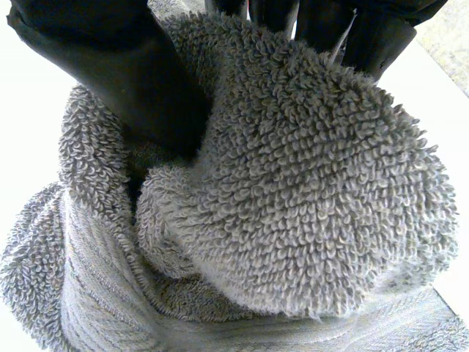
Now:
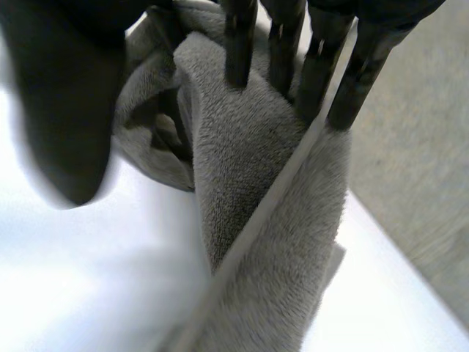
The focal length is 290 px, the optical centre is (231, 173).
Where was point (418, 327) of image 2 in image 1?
out of view
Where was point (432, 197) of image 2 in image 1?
out of view
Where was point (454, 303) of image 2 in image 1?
out of view
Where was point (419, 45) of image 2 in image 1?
out of view
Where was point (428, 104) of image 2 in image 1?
out of view
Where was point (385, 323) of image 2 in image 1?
out of view
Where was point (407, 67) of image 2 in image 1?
out of view
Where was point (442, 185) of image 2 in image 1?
out of view
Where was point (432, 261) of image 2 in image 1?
out of view
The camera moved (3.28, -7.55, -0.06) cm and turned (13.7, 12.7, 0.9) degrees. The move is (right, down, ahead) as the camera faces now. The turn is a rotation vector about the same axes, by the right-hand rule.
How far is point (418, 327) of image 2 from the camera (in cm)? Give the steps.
Match in image 1: out of view, so can't triangulate
Depth by eye ≈ 45.1 cm
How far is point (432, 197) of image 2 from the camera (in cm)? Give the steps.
Match in image 1: out of view, so can't triangulate
Depth by eye ≈ 59.4 cm
